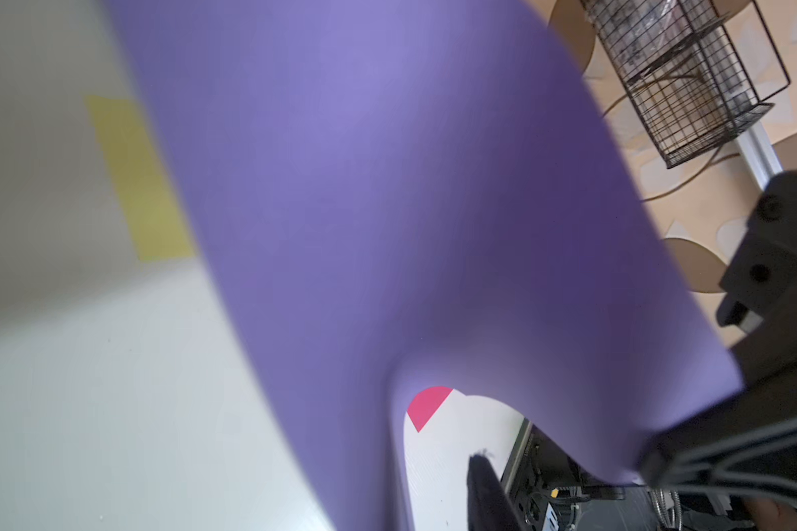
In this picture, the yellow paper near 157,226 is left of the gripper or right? Left, as far as I can tell.
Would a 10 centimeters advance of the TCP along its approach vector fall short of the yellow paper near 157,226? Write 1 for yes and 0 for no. 1
